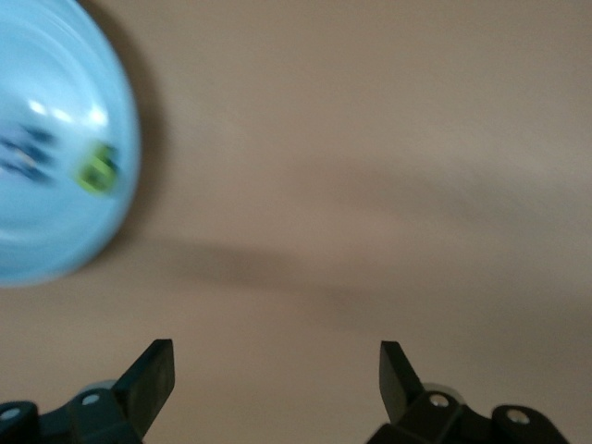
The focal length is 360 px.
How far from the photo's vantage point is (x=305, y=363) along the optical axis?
0.269 meters

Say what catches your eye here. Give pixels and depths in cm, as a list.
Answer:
- blue plate [55,139]: 23.0 cm

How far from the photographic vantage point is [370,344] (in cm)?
26.5

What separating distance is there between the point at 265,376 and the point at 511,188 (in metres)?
0.222

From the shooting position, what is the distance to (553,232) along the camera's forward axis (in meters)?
0.247

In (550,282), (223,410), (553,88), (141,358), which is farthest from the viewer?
(223,410)

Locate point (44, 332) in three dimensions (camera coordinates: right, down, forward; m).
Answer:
(-0.190, 0.080, 0.266)

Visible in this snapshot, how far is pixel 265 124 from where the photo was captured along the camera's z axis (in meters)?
0.235

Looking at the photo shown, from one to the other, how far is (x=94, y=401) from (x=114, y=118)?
178mm

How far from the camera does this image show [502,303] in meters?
0.258

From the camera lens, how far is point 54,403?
278 millimetres

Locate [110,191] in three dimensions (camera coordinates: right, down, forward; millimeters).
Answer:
(-122, -22, 231)

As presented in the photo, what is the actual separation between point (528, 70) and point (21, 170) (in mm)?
336

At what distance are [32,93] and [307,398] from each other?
283mm

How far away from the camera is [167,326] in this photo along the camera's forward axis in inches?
10.39

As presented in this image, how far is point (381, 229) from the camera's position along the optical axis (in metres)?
0.248

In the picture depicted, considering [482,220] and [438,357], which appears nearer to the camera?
[482,220]

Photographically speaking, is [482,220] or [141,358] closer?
[141,358]
